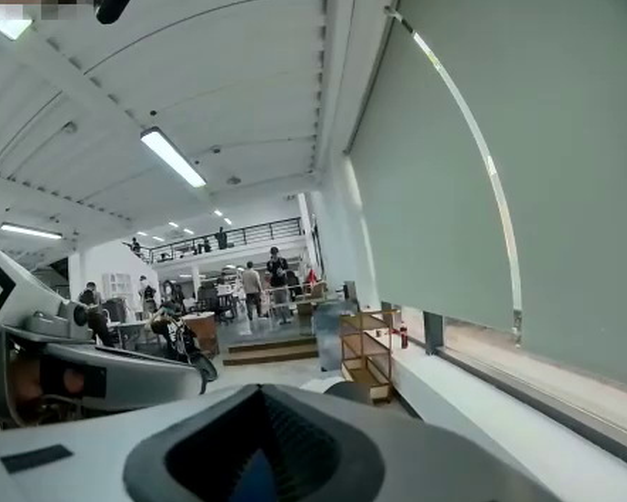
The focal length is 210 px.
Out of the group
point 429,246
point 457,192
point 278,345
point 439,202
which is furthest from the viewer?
point 278,345

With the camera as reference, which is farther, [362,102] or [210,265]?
[210,265]

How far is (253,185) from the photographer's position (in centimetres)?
365.2

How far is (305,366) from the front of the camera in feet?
8.32

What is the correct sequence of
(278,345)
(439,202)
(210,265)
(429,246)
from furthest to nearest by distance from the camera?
(210,265) > (278,345) > (429,246) > (439,202)

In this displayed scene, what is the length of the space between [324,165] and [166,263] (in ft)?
13.34

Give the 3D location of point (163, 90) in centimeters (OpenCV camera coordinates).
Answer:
(-119.6, -146.3, 135.4)

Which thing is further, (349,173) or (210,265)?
(210,265)

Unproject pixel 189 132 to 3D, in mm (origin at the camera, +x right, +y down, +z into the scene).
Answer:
(-1298, -1364, 1976)

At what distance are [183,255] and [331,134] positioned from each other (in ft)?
13.27

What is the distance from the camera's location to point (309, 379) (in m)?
2.17

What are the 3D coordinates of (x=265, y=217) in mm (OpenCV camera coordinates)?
(-1082, -789, 4877)

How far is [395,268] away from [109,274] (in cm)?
559.3

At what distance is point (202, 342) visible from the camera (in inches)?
126.20

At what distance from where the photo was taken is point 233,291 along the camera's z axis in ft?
14.21

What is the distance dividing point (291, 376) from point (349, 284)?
1338 millimetres

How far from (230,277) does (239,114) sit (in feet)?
11.04

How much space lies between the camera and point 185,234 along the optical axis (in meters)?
4.43

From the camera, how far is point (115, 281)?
11.794 feet

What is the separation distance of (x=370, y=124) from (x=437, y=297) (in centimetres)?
156.8

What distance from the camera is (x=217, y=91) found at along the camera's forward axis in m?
1.62

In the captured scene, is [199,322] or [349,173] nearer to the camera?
[349,173]

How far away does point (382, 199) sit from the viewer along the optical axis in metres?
2.03
